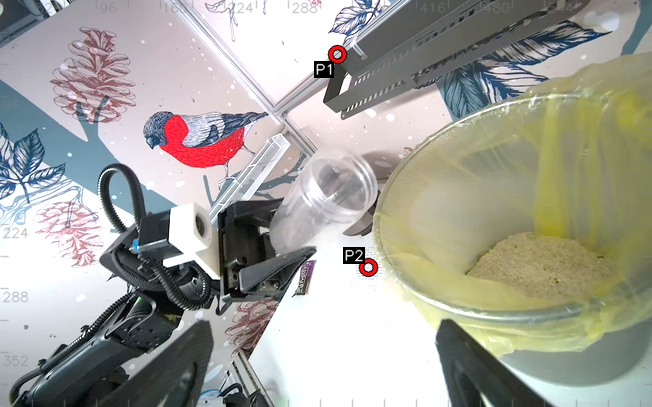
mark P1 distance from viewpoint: 54.9 cm.
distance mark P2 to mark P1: 47.0 cm.
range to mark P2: 49.5 cm.
